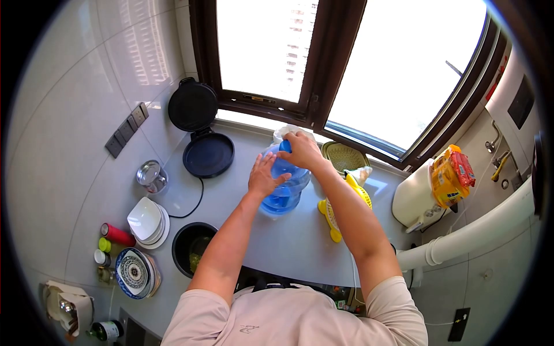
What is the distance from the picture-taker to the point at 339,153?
36.46 inches

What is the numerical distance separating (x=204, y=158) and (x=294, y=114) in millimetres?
541

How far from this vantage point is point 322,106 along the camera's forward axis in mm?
738

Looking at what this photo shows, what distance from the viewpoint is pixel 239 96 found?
94.2 centimetres

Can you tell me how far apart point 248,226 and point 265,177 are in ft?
0.51

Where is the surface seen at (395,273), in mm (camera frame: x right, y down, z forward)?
(234, 193, 247)

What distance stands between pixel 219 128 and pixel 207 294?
1042 mm

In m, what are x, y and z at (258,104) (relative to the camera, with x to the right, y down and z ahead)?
(-0.095, -0.396, 0.942)

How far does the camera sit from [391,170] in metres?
0.96

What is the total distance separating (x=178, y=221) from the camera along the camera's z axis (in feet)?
2.38

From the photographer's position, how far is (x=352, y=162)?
2.984 feet

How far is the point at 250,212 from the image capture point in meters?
0.43

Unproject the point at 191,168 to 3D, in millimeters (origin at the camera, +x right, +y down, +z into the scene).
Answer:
(-441, -34, 848)

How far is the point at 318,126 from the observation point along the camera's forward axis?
0.83 meters

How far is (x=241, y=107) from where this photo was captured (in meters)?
0.95

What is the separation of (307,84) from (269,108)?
0.26 meters
